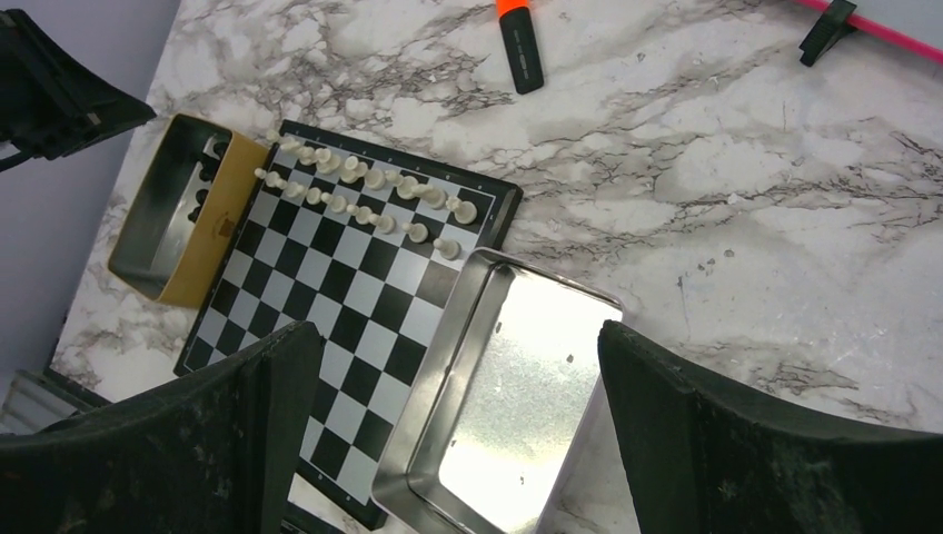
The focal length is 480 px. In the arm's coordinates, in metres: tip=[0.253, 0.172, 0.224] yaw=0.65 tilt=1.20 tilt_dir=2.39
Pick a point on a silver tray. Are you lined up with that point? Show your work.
Silver tray: pixel (524, 389)
Going straight down, the gripper lands at: (593, 377)
Gap right in the picture ≈ -0.049 m
Gap up in the picture ≈ -0.007 m
Picture right, in the arm's axes = (cos(yaw), sin(yaw)) = (cos(0.65), sin(0.65)) = (0.796, 0.605)
Picture up, in the arm's axes = (-sin(yaw), cos(yaw)) = (-0.605, 0.796)
Move = gap right · picture right + gap up · picture up = -0.049 · (0.796, 0.605) + (-0.007) · (-0.605, 0.796) = (-0.035, -0.035) m
Target = tip + move = (0.253, 0.172) + (-0.035, -0.035) = (0.218, 0.137) m
Length of the move = √((-0.035)² + (-0.035)²) = 0.049 m
Lined up (within 0.02 m)? 0.049 ≥ 0.02, so no
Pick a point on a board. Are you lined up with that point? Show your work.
Board: pixel (324, 300)
Going straight down, the gripper lands at: (593, 377)
Gap right in the picture ≈ -0.223 m
Gap up in the picture ≈ 0.072 m
Picture right, in the arm's axes = (cos(yaw), sin(yaw)) = (cos(0.65), sin(0.65)) = (0.796, 0.605)
Picture up, in the arm's axes = (-sin(yaw), cos(yaw)) = (-0.605, 0.796)
Move = gap right · picture right + gap up · picture up = -0.223 · (0.796, 0.605) + 0.072 · (-0.605, 0.796) = (-0.221, -0.078) m
Target = tip + move = (0.253, 0.172) + (-0.221, -0.078) = (0.032, 0.094) m
Length of the move = √((-0.221)² + (-0.078)²) = 0.234 m
Lined up (within 0.02 m)? 0.234 ≥ 0.02, so no
